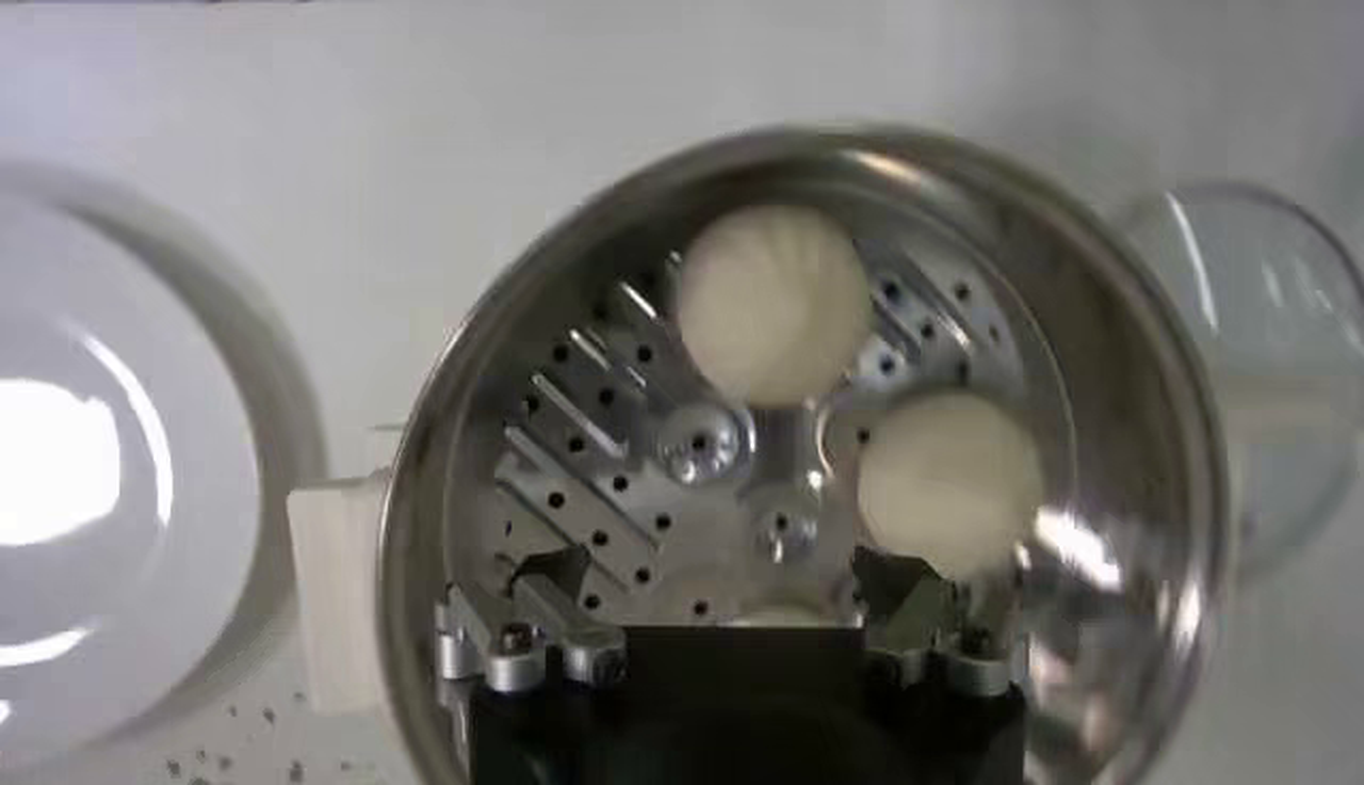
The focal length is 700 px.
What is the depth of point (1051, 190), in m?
0.224
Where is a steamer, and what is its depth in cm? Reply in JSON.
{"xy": [1109, 489], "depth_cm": 30.6}
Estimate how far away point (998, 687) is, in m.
0.147
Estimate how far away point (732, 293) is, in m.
0.247
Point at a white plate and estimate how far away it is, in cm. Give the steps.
Position in the image: (86, 489)
Edge pixels: (130, 254), (130, 717)
Span in pixels = 717 - 254 = 463 px
True span ~ 26.9 cm
Depth = focal length * true span / span in pixels = 700 * 26.9 / 463 = 40.7 cm
